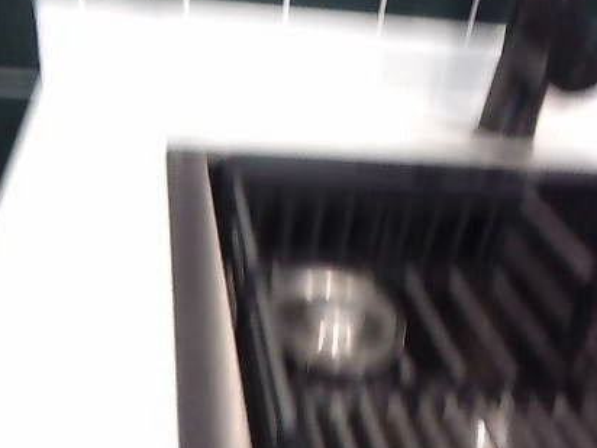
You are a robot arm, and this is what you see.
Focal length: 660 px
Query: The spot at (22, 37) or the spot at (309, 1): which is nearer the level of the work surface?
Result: The spot at (22, 37)
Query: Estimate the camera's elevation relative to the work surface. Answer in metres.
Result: Around 0.175 m
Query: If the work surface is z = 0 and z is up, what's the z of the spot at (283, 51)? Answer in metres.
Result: Around 0.033 m
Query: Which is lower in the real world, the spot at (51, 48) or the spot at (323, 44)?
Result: The spot at (51, 48)
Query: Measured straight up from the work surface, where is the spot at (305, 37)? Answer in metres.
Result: Around 0.045 m
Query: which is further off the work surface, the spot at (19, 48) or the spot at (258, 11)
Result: The spot at (258, 11)
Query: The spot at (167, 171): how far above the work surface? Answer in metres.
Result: Around 0.000 m
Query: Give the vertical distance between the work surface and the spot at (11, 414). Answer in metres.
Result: Around 0.000 m
